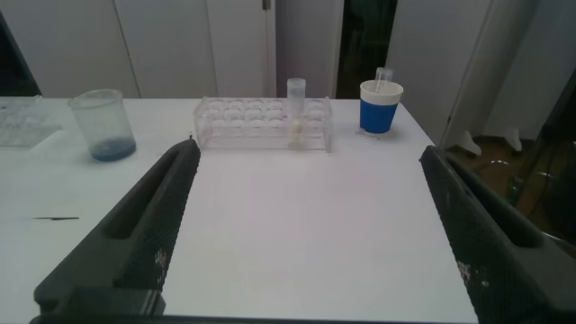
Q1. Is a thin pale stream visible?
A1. No.

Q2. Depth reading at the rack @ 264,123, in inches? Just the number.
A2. 20.0

